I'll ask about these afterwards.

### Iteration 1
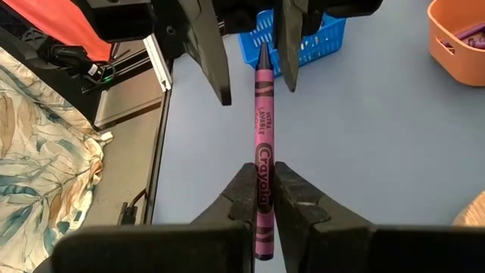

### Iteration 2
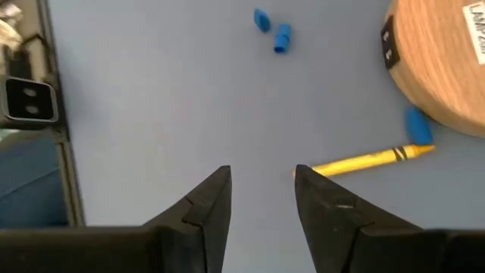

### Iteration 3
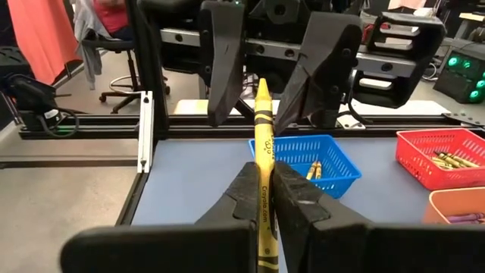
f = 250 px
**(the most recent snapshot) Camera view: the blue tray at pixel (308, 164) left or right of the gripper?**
Right.

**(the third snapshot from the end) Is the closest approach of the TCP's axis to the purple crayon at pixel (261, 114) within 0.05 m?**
Yes.

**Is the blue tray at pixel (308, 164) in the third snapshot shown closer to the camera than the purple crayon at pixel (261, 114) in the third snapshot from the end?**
No.

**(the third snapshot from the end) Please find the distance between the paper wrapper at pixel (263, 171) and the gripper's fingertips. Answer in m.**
Approx. 0.008 m.

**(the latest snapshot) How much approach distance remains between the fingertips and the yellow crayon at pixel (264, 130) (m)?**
Approx. 0.008 m.

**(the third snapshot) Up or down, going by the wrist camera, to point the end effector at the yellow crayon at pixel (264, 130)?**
Up.

